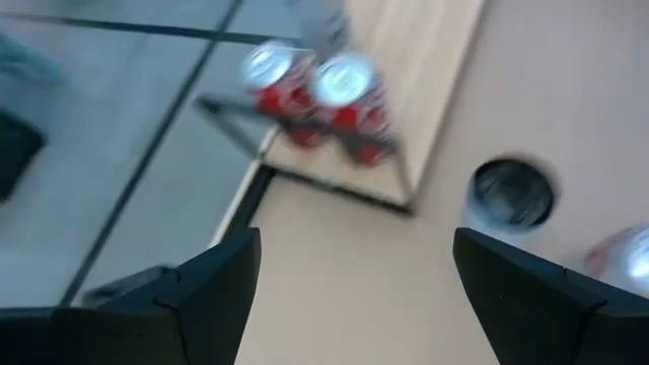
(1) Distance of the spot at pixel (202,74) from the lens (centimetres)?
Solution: 187.1
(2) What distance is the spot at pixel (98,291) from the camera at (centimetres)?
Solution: 78.1
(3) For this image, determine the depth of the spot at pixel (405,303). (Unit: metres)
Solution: 0.361
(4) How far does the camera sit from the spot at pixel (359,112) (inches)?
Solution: 11.0
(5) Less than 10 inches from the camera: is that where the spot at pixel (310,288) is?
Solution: no
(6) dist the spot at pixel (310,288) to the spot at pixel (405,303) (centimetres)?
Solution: 11.2
